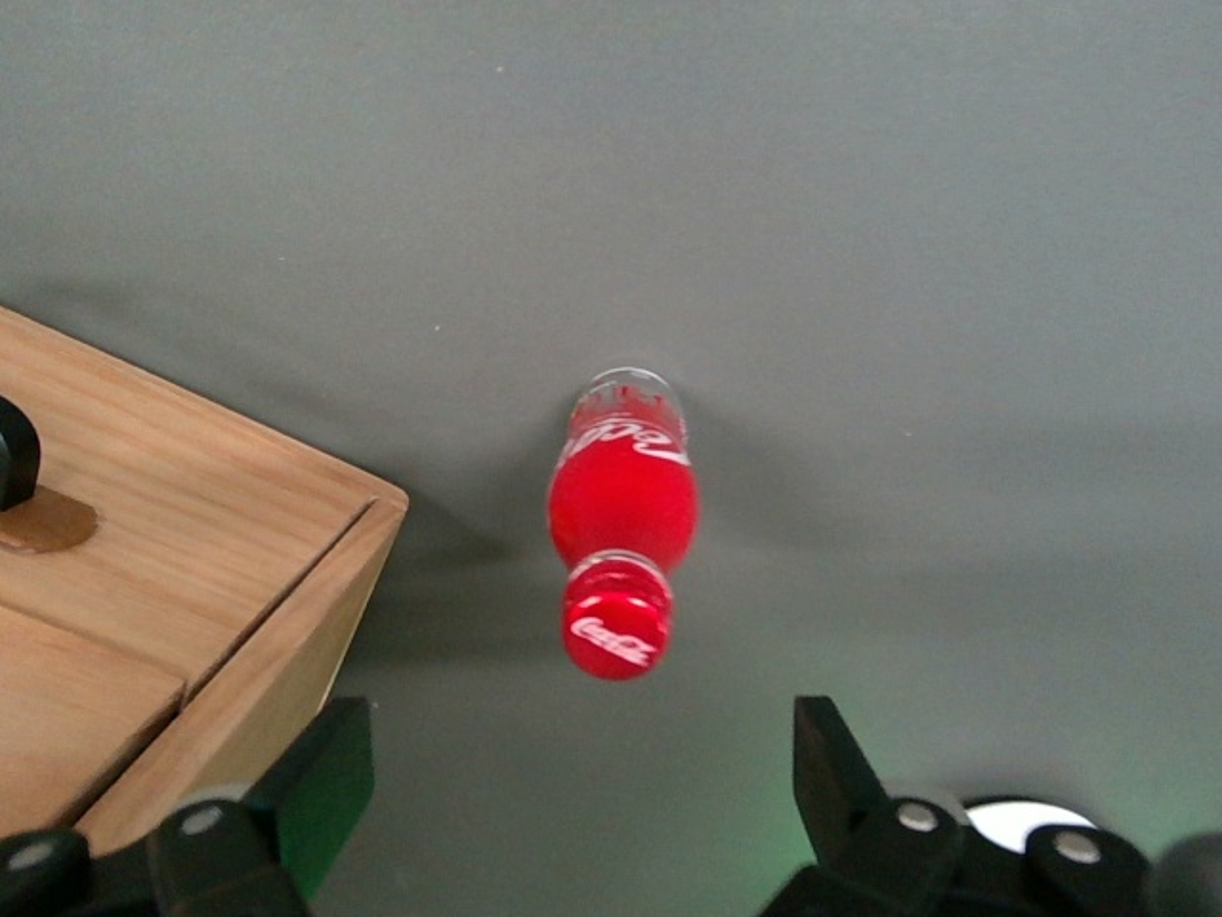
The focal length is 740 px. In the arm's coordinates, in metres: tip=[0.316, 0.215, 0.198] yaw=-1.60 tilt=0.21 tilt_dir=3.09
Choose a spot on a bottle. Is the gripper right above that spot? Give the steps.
Bottle: pixel (621, 497)
Spot straight below the gripper: (580, 640)
Gap right in the picture ≈ 0.011 m
Gap up in the picture ≈ 0.016 m
Picture right, in the arm's axes = (cos(yaw), sin(yaw)) = (cos(-1.60), sin(-1.60)) = (-0.029, -1.000)
Picture up, in the arm's axes = (-sin(yaw), cos(yaw)) = (1.000, -0.029)
Move = gap right × picture right + gap up × picture up = 0.011 × (-0.029, -1.000) + 0.016 × (1.000, -0.029) = (0.016, -0.011) m
New position = tip + move = (0.316, 0.215) + (0.016, -0.011) = (0.332, 0.204) m
Length of the move = √(0.016² + (-0.011)²) = 0.019 m
Lined up (within 0.02 m)? 0.019 < 0.02, so yes
